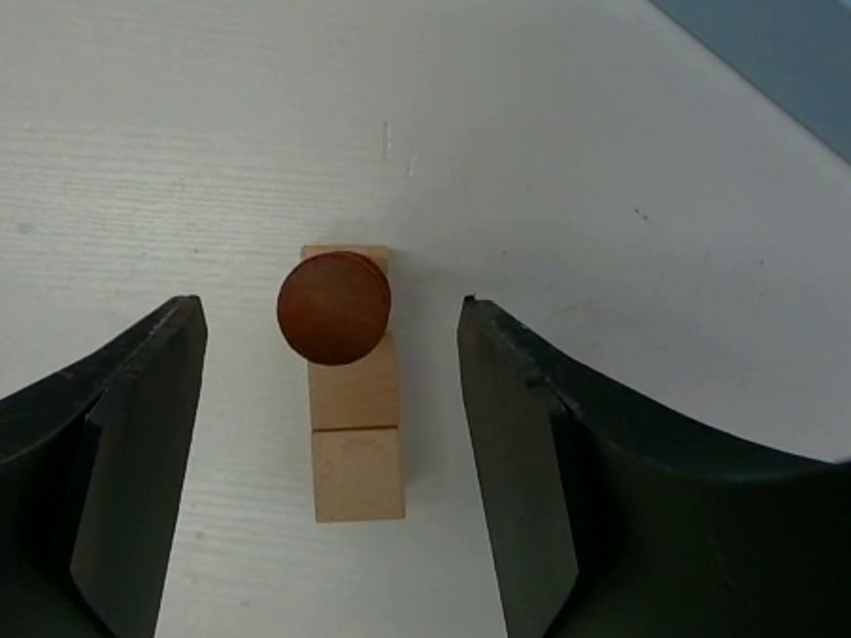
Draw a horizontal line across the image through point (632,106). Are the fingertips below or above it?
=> In the image, the fingertips are below point (632,106).
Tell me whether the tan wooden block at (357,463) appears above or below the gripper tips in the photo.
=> In the photo, the tan wooden block at (357,463) is below the gripper tips.
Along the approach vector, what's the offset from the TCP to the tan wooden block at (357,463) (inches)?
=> 0.6 in ahead.
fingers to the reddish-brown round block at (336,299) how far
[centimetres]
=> About 4.3 cm.
